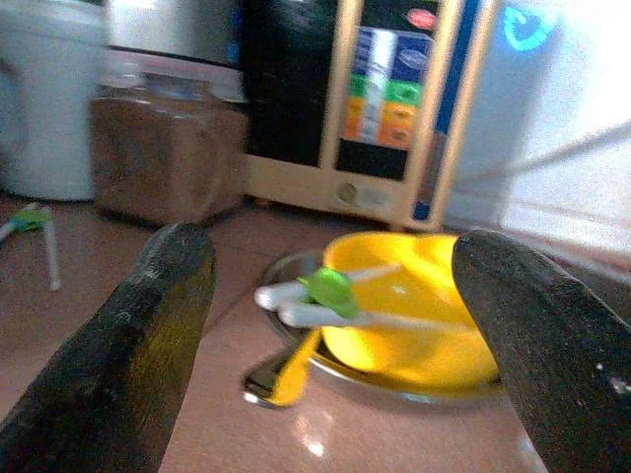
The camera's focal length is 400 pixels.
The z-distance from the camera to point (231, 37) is 38.8 cm.
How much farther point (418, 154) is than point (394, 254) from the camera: 11.5 cm.
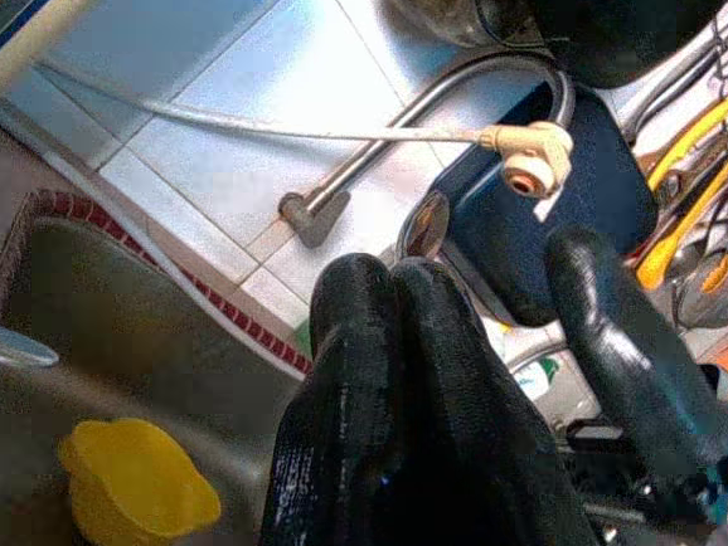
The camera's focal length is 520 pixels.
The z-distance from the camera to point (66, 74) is 41.1 cm.
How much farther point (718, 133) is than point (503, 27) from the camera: 33.0 cm.
